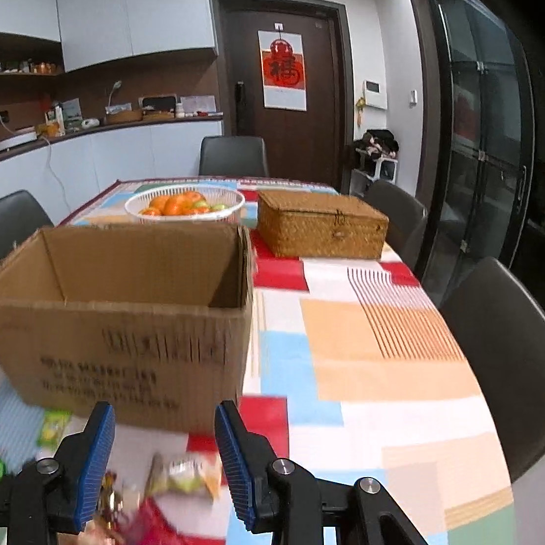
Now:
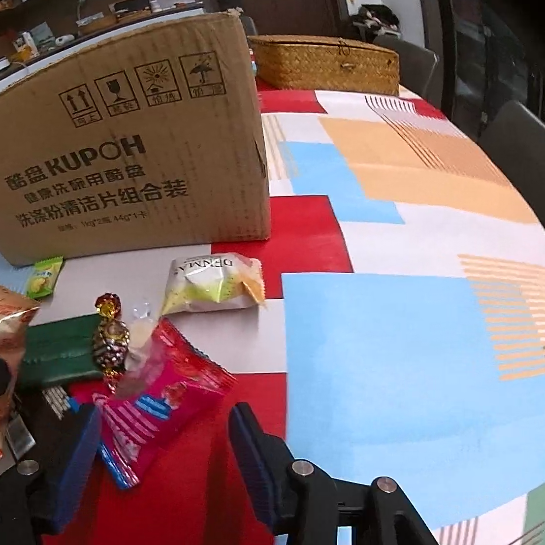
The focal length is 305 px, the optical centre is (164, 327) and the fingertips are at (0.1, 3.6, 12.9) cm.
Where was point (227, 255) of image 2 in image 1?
[199, 456]
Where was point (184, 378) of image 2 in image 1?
[159, 538]
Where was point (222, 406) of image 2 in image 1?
out of view
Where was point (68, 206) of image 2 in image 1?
[86, 390]
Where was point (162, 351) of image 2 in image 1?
[145, 517]
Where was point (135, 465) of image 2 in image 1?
out of view
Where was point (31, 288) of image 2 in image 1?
[43, 438]
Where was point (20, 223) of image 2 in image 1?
[43, 385]
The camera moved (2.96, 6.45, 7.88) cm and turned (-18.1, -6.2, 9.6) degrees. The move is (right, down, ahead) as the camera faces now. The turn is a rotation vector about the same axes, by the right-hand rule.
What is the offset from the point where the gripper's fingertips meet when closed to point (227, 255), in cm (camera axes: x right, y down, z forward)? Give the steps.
Same point in image 1: (199, 456)
Lens distortion: too large to triangulate
Depth by eye ≈ 17.0 cm
Right of the camera ≈ 3.6 cm
Down from the camera ≈ -4.2 cm
From the fingertips = (right, down, depth) - fingertips = (3.6, -4.2, 17.0) - (0.1, 3.6, 12.9) = (3.5, -7.8, 4.1) cm
Is that point where the fingertips would close? no
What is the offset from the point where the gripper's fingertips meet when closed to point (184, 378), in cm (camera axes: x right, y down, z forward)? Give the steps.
Same point in image 1: (159, 538)
Lens distortion: too large to triangulate
Depth by eye ≈ 13.7 cm
Right of the camera = (x - centre x) * depth / focal length = (184 - 164) * 13.7 / 305 = 0.9 cm
Down from the camera = (y - centre y) * depth / focal length = (378 - 327) * 13.7 / 305 = 2.3 cm
From the fingertips = (right, down, depth) - fingertips = (0.9, 2.3, 13.7) - (0.1, 3.6, 12.9) = (0.8, -1.3, 0.8) cm
Is that point where the fingertips would close? maybe
